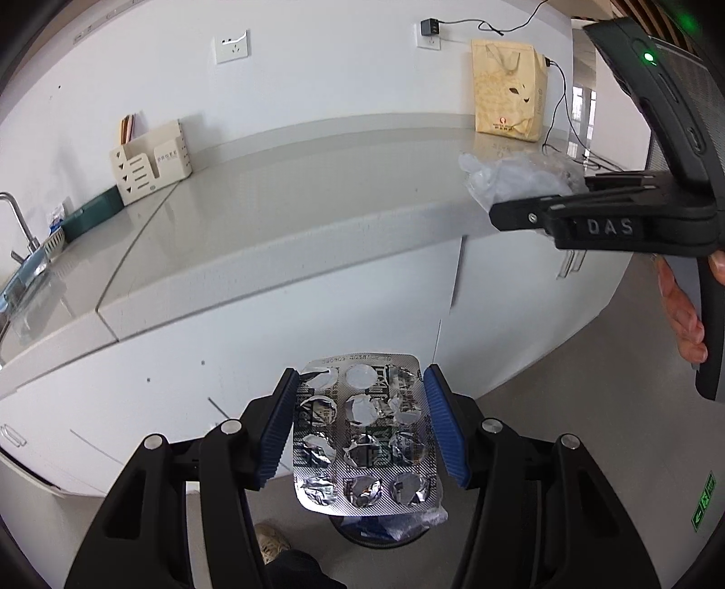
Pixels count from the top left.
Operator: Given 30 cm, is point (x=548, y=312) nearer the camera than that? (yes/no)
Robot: no
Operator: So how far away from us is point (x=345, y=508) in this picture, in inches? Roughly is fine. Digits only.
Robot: 3
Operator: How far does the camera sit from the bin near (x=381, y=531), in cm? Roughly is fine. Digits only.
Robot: 42
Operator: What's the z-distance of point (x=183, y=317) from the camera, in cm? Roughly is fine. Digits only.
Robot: 25
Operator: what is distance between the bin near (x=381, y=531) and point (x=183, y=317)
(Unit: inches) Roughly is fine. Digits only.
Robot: 20
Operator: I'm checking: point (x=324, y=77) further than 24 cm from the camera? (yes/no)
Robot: yes
